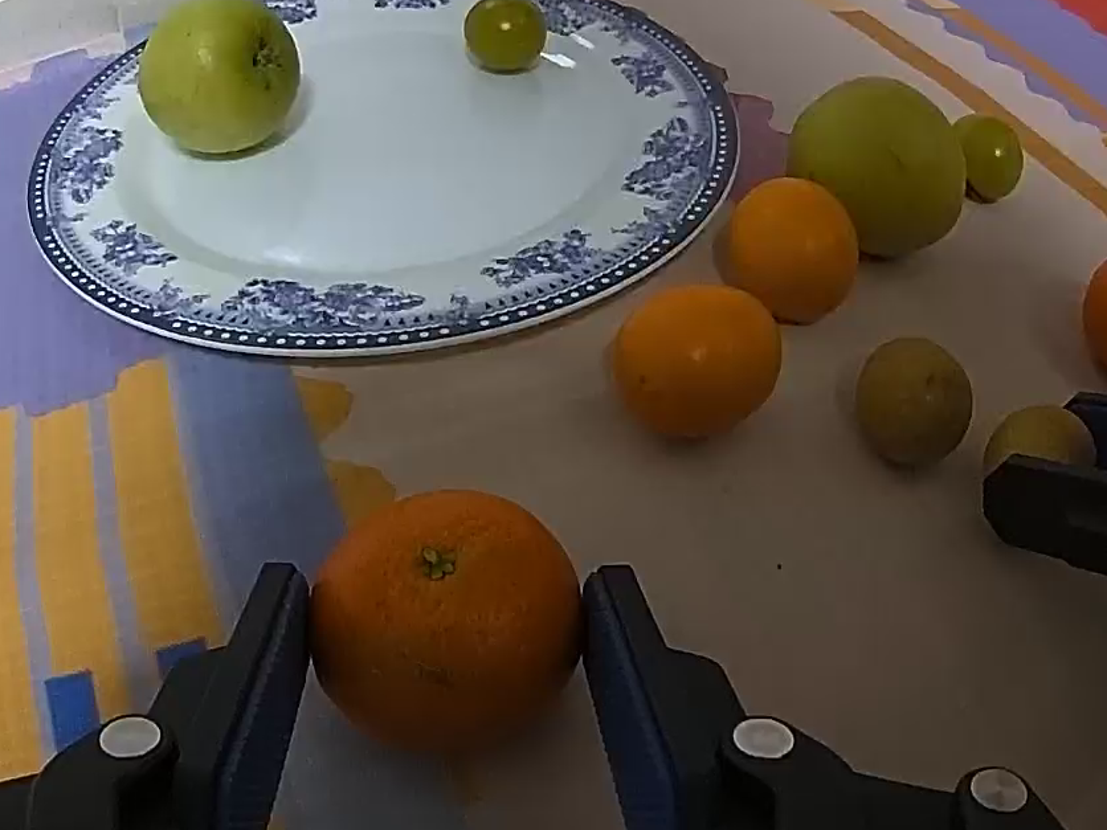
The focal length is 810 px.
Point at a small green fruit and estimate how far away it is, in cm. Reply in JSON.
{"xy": [995, 158], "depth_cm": 21.2}
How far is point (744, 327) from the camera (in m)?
0.15
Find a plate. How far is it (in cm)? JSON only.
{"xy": [428, 199], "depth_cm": 22.0}
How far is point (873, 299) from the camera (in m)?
0.19
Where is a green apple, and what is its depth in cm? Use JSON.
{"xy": [223, 62], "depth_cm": 21.3}
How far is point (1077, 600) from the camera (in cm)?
13.1
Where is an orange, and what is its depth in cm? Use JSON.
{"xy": [442, 612], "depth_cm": 10.3}
